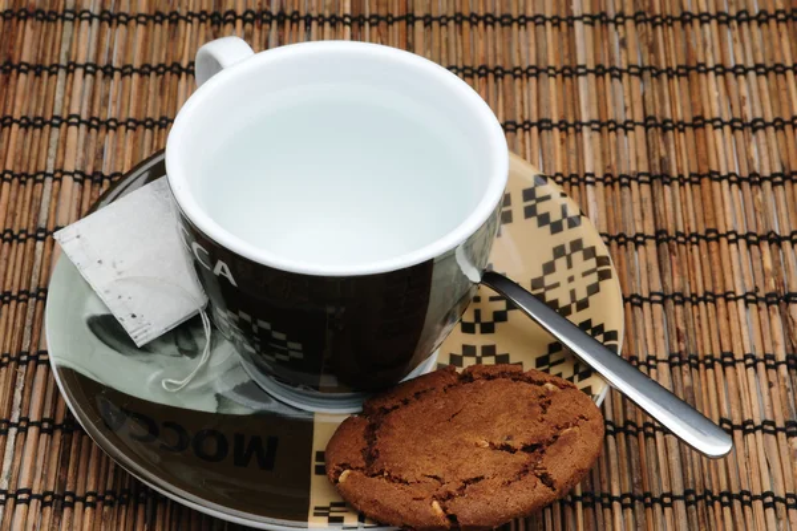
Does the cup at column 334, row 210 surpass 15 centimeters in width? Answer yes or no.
No

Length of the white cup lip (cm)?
7.9

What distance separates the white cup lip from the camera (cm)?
35.4

